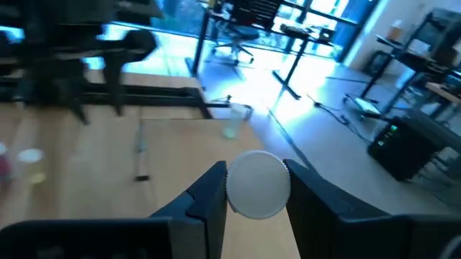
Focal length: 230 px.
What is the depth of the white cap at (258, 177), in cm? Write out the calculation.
Real size ≈ 2.6 cm
Endpoints: (258, 150), (258, 219)
Apparent size = 219 - 150 = 69 px
Distance from the camera = focal length * real size / apparent size = 230 * 2.6 / 69 = 8.7 cm
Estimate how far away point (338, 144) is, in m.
2.536
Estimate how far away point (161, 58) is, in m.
2.848
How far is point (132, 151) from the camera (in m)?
0.507
